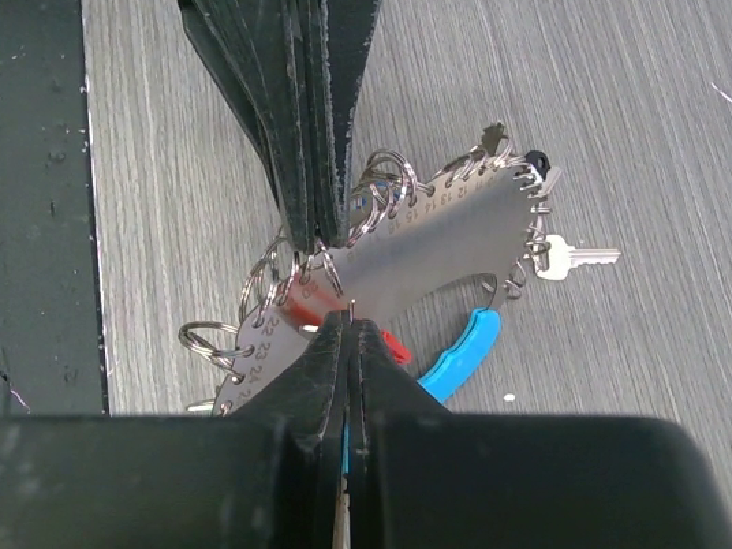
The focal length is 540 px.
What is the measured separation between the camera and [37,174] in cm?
25.2

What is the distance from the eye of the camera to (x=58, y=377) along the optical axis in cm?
23.8

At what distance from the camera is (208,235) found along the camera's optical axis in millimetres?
261

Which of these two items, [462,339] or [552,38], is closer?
[462,339]

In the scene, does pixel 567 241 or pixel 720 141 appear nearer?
pixel 567 241

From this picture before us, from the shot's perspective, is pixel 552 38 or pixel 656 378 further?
pixel 552 38

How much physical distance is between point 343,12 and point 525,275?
0.20 m

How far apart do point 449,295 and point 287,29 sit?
18.9cm

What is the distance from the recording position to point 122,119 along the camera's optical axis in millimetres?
265

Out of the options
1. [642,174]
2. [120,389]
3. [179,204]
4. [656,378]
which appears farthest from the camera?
[642,174]

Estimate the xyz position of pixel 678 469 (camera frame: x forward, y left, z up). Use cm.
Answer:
(3.3, -1.9, -1.2)

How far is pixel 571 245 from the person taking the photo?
0.963ft

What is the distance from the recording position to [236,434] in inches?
1.32

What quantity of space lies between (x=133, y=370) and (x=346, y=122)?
0.17m

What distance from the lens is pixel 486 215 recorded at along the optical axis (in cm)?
22.7

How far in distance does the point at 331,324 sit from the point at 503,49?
0.799 ft

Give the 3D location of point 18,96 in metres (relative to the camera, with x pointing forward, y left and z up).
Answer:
(0.257, 0.171, 0.088)

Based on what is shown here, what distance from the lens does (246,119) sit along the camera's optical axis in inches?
6.02

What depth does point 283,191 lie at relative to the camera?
136 millimetres

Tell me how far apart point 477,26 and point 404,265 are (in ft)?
0.59

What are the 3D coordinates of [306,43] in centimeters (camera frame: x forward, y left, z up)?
(11.2, 1.3, 4.9)

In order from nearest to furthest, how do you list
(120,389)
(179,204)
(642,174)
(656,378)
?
(120,389) → (179,204) → (656,378) → (642,174)

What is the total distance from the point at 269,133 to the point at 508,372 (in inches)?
7.69
